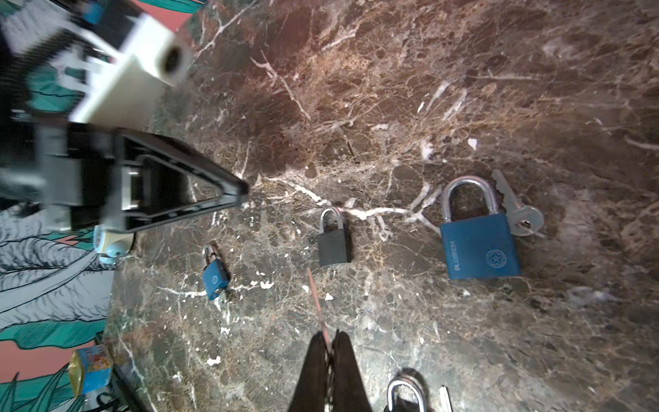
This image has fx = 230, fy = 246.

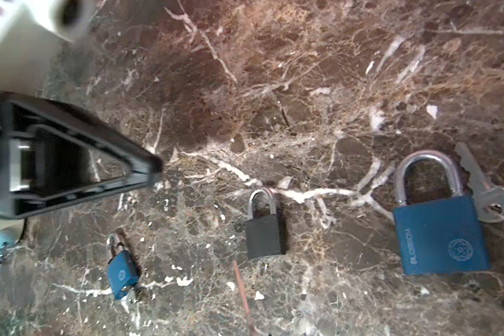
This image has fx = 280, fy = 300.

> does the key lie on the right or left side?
right
